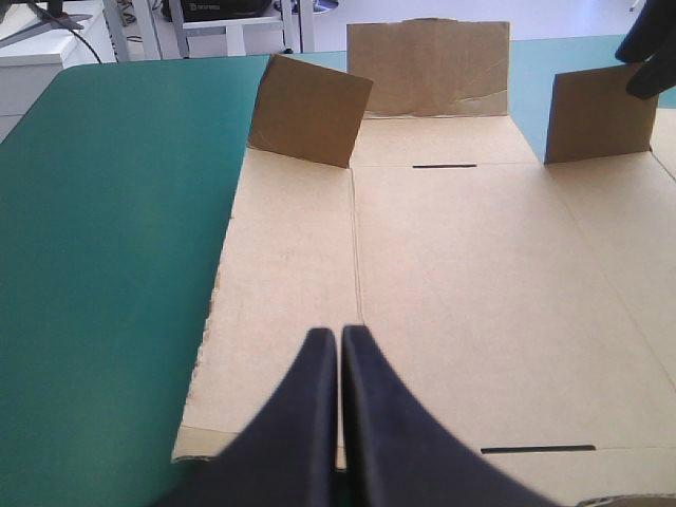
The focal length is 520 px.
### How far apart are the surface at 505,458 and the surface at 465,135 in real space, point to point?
~34.6 centimetres

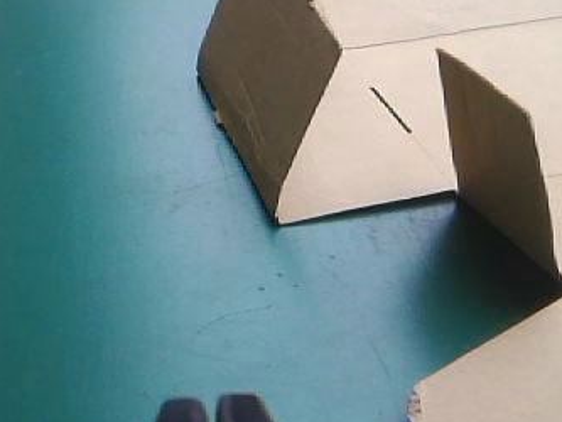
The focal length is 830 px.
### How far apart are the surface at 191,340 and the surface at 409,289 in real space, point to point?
~10.6 centimetres

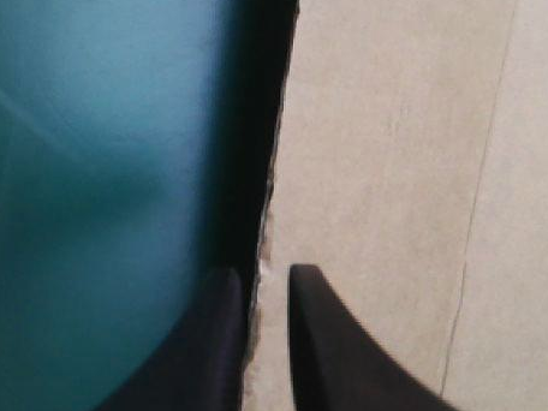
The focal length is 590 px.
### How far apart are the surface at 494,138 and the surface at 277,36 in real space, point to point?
~10.3 centimetres

